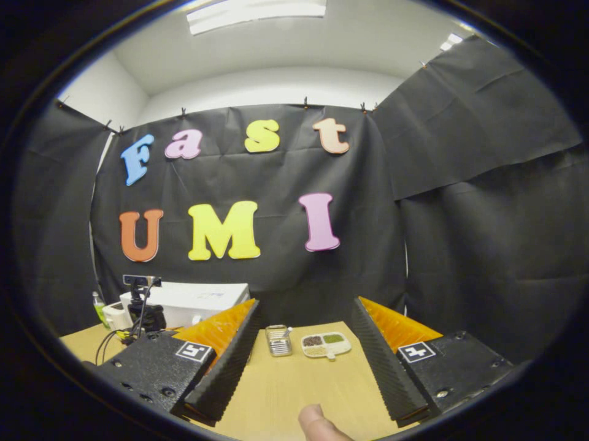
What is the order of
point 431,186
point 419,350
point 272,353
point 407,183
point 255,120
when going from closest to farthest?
point 419,350
point 272,353
point 431,186
point 407,183
point 255,120

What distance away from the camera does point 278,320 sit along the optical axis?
36.91 inches

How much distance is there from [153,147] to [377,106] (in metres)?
1.635

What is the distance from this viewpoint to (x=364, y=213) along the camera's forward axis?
1095 mm

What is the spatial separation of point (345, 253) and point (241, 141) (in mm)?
986

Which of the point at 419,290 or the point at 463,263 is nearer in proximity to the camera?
the point at 463,263

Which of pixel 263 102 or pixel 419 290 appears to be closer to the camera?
pixel 419 290

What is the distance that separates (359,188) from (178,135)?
1250 mm

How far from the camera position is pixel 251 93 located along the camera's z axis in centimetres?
125.4

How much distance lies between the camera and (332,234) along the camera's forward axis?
1046 mm

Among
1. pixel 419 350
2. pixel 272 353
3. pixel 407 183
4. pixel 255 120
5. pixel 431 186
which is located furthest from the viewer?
pixel 255 120

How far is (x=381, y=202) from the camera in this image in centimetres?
110.1

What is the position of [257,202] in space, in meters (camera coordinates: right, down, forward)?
(-0.201, -0.113, 1.078)

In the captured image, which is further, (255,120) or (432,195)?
(255,120)

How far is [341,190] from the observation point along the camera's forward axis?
109.3 centimetres

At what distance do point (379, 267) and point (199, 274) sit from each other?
3.285ft

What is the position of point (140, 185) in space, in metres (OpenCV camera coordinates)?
(-0.984, -0.258, 0.973)

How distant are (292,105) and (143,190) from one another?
3.979ft

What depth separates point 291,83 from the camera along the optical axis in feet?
4.340

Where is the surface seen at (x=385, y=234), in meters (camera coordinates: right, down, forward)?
(0.526, 0.093, 1.063)

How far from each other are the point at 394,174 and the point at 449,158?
43.6 cm

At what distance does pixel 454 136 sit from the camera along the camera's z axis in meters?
0.605

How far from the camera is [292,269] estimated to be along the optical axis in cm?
100.0
